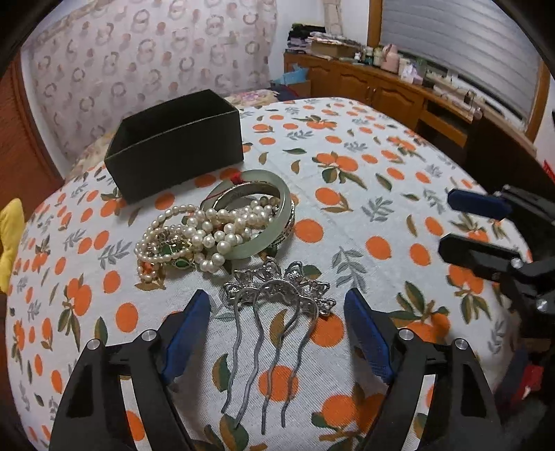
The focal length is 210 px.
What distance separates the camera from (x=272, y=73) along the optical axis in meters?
1.73

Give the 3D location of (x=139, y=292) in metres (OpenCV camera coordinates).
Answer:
(-0.096, 0.039, 0.122)

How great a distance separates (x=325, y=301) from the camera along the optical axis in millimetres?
117

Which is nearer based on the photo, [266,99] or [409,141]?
[409,141]

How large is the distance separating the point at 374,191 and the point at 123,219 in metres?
0.24

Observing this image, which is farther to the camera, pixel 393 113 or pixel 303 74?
pixel 303 74

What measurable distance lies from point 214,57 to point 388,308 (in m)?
2.16

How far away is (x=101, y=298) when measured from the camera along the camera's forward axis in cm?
11.5

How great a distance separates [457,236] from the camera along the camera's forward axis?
0.08 meters

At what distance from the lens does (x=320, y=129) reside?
10.14 inches

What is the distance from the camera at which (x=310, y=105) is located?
32.0 cm

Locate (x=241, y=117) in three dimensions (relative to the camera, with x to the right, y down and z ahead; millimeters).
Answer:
(-54, -181, 286)

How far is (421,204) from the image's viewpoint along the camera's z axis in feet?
0.57

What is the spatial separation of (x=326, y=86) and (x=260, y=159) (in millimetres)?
1714

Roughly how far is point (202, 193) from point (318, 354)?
0.511ft

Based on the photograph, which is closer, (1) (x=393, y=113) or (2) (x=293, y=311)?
(2) (x=293, y=311)

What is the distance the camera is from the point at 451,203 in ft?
0.41

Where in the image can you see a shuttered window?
(461, 52)
